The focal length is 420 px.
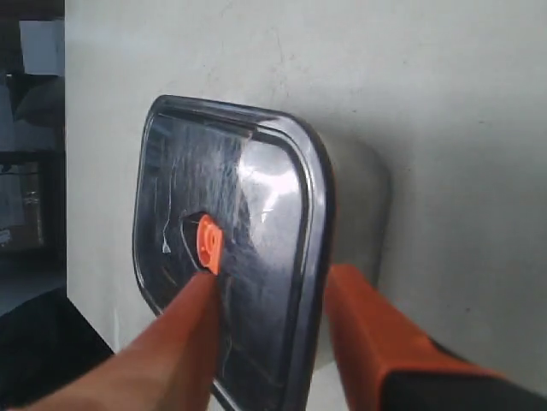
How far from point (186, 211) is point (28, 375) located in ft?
4.37

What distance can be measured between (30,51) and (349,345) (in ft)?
5.50

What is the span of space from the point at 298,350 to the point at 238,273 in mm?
54

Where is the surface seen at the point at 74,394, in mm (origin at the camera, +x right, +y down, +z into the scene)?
(-30, 31, 64)

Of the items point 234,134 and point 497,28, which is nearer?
point 497,28

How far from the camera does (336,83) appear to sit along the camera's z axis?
0.27m

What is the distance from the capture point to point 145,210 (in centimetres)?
33.0

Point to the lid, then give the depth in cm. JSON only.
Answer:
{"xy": [223, 197], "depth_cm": 23.5}

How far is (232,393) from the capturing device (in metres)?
0.22

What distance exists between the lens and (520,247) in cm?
18.3

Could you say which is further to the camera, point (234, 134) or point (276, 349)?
point (234, 134)

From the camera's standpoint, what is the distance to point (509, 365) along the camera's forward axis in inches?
7.32

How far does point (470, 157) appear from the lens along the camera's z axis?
20.2cm

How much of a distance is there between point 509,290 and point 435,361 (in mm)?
139

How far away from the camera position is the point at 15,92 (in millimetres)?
1945

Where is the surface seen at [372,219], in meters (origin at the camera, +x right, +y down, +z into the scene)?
(0.054, 0.018, 0.230)

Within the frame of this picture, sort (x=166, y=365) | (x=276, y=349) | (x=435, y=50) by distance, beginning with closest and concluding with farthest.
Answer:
(x=166, y=365) < (x=276, y=349) < (x=435, y=50)

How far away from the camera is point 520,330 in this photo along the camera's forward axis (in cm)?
18.3
